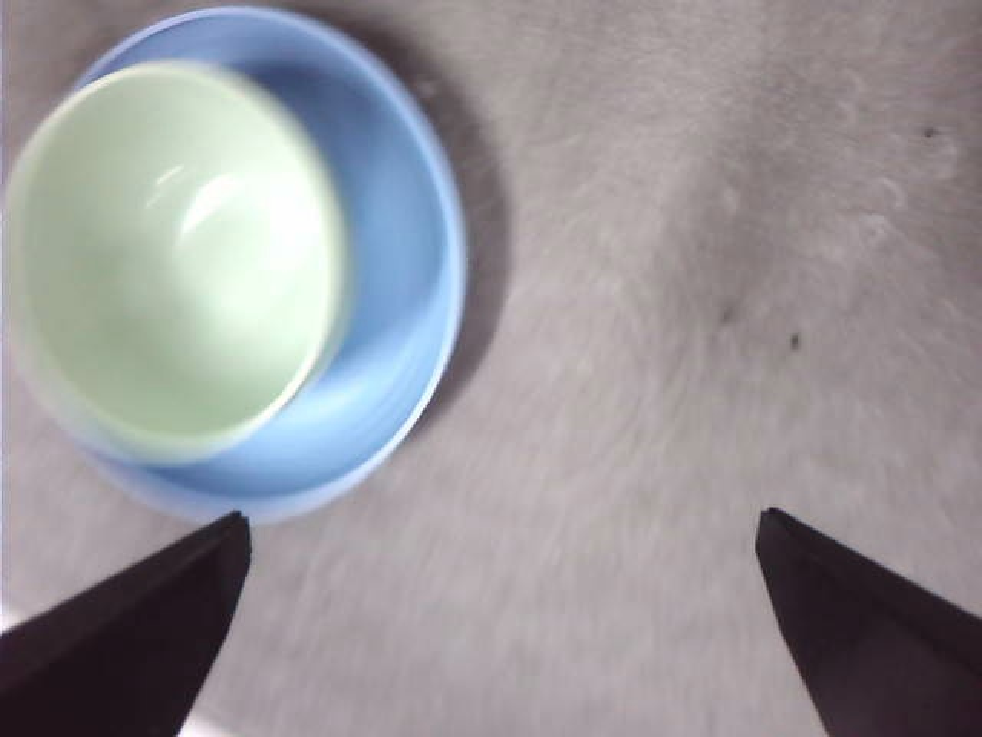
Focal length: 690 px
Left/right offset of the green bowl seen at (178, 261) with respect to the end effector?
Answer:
Probably 13.7 cm left.
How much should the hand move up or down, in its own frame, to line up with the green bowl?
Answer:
Around 0.7 cm up, I think.
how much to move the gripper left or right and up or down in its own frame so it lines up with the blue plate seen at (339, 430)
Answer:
Shift 6.8 cm left and 5.5 cm down.
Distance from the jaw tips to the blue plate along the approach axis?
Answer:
Approx. 15.2 cm.
